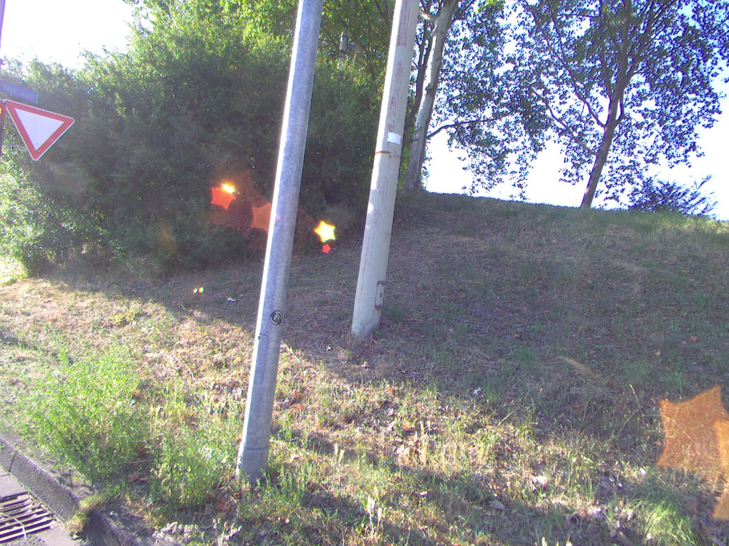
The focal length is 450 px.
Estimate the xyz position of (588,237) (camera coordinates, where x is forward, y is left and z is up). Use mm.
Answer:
(9376, -4810, 724)

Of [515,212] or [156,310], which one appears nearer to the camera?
[156,310]

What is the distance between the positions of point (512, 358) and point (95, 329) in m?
5.89

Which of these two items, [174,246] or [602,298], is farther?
[174,246]

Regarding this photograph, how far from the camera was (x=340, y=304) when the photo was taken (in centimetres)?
666

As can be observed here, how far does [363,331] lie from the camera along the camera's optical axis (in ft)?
18.5

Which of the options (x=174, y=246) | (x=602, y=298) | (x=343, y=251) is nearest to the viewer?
(x=602, y=298)

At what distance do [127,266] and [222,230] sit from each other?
1991 mm

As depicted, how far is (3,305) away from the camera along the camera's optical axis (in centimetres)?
790

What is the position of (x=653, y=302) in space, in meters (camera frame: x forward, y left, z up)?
(6.48, -4.33, -0.43)

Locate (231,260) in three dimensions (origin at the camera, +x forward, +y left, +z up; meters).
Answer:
(9.32, 2.68, 0.23)

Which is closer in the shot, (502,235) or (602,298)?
(602,298)

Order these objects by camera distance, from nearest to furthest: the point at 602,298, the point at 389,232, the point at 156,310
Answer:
the point at 389,232
the point at 602,298
the point at 156,310

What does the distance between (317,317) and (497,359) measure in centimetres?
249

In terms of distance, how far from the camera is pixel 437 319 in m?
6.06

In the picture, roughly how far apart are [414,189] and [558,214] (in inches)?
179

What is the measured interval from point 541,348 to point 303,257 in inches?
220

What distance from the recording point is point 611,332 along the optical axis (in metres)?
5.62

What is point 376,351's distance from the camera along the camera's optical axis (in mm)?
5296

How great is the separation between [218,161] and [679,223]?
10.1 metres

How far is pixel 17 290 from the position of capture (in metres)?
9.35

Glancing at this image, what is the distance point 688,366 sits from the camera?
4644mm

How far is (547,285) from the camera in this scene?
720 centimetres
